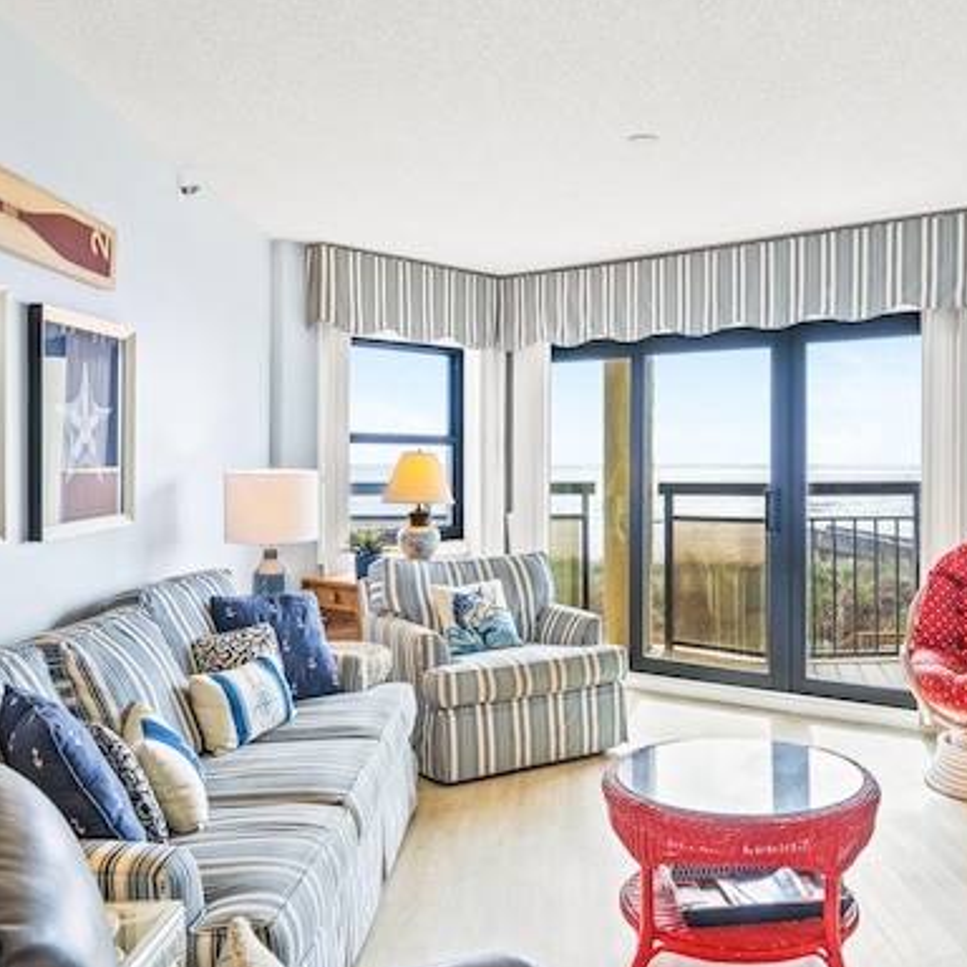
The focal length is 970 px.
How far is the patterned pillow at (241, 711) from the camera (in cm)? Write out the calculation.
Opposite edges: (195, 719), (289, 689)
Real span ≈ 29.8 cm
Span in pixels = sqrt((289 - 195)^2 + (719 - 689)^2) = 99 px
Depth = focal length * real span / span in pixels = 970 * 29.8 / 99 = 292.0 cm
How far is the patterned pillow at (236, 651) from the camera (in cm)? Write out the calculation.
Opposite edges: (191, 654), (279, 643)
Real span ≈ 28.6 cm
Span in pixels = sqrt((279 - 191)^2 + (654 - 643)^2) = 89 px
Depth = focal length * real span / span in pixels = 970 * 28.6 / 89 = 311.7 cm
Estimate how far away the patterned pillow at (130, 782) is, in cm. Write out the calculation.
Opposite edges: (99, 723), (163, 843)
Real span ≈ 29.1 cm
Span in pixels = sqrt((163 - 99)^2 + (843 - 723)^2) = 136 px
Depth = focal length * real span / span in pixels = 970 * 29.1 / 136 = 207.6 cm
